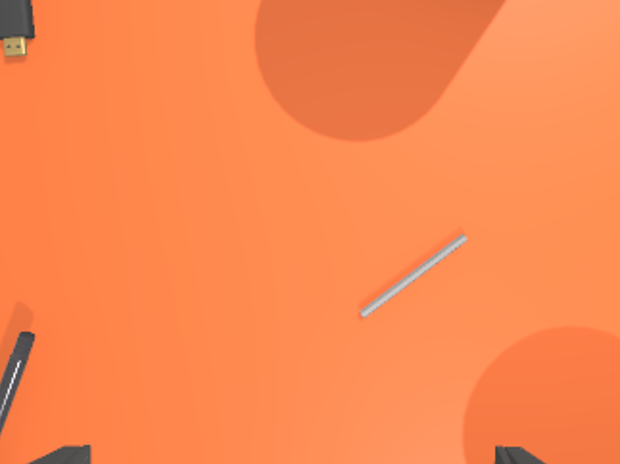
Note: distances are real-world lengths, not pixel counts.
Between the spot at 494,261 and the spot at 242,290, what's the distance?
distance from the spot at 494,261 to the spot at 242,290 is roughly 11 cm
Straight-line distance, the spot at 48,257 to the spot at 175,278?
As the crow flies, the spot at 48,257 to the spot at 175,278 is 5 cm.
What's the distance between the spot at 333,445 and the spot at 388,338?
The 3D distance between the spot at 333,445 and the spot at 388,338 comes to 5 cm.
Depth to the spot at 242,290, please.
The camera sees the spot at 242,290 at a depth of 22 cm.
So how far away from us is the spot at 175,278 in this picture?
The estimated depth of the spot at 175,278 from the camera is 22 cm.
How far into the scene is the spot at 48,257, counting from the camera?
The camera sees the spot at 48,257 at a depth of 23 cm.
